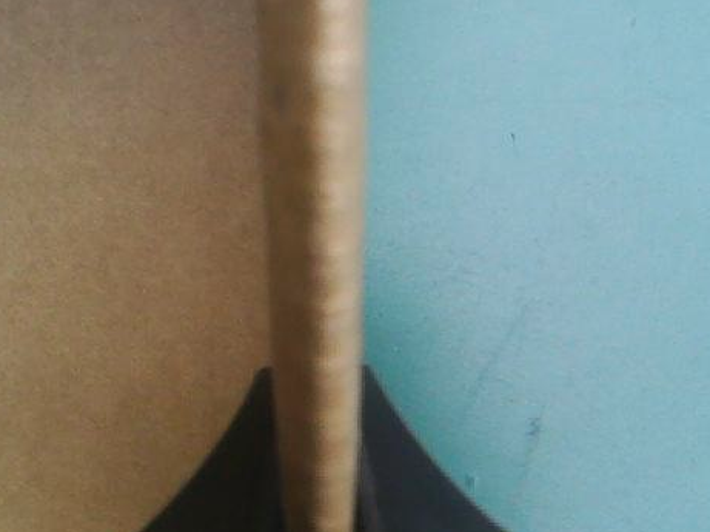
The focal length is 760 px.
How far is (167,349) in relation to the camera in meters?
0.168

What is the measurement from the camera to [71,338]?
0.557 ft

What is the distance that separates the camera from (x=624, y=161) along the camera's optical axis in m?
0.390

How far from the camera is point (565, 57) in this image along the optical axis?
40.3 cm

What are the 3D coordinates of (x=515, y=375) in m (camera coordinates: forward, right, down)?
(0.372, 0.076, 0.052)

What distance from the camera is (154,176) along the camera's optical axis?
0.527 ft

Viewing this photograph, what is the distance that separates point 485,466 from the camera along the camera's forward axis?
365 mm

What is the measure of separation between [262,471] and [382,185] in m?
0.316

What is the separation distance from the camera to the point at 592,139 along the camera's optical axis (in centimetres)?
39.3

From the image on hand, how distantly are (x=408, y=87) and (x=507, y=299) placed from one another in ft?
0.406

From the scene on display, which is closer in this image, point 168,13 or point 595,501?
point 168,13

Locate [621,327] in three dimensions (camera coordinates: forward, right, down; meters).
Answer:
(0.373, 0.125, 0.029)

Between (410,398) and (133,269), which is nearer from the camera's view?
(133,269)

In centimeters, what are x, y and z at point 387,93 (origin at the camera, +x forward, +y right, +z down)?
(40.6, 1.7, -9.3)

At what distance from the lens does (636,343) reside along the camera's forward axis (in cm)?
37.1

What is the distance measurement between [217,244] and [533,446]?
24.7cm

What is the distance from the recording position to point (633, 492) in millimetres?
358

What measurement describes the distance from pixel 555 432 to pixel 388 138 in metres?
0.166

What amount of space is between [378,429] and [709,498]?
0.306m

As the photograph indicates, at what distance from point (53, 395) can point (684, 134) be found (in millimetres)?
332

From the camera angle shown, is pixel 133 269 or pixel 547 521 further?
pixel 547 521
